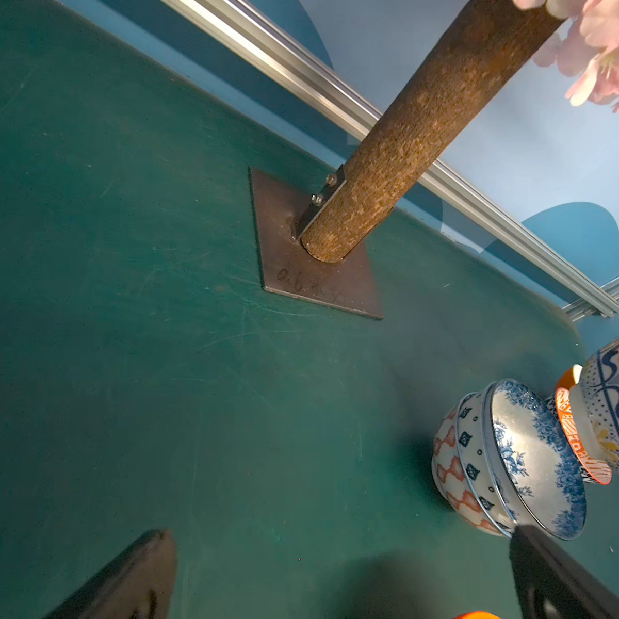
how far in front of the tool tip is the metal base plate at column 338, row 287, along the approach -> Around 256 mm to go.
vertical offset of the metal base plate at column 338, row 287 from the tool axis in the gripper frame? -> The gripper should go 28 mm down.
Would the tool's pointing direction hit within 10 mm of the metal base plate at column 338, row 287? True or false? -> false
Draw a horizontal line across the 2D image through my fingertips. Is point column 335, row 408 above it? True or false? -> True.
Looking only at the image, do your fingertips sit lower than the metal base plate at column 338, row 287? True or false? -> True.
